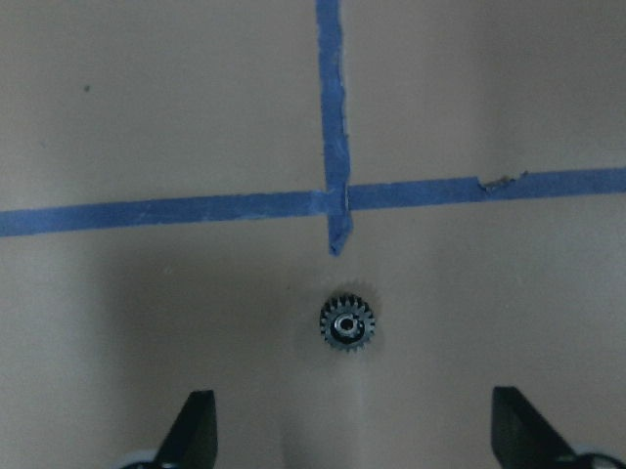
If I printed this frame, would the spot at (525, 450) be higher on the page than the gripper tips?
no

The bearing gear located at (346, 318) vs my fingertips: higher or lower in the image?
higher

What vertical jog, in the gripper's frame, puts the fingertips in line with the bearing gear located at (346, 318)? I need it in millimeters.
23 up

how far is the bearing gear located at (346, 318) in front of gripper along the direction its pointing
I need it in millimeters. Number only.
20

